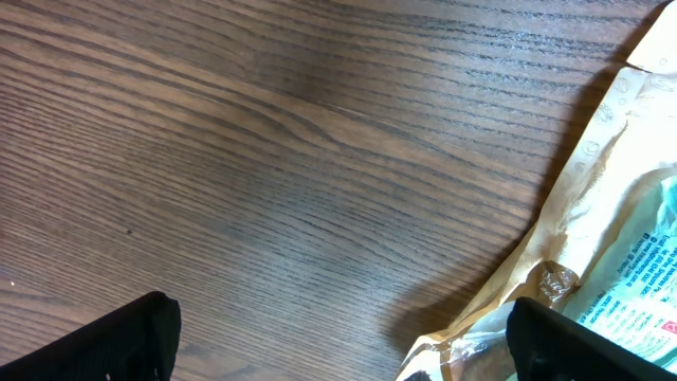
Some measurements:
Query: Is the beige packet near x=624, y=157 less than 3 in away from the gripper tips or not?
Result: No
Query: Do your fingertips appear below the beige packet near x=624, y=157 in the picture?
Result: Yes
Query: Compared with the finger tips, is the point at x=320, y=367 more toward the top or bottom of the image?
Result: Bottom
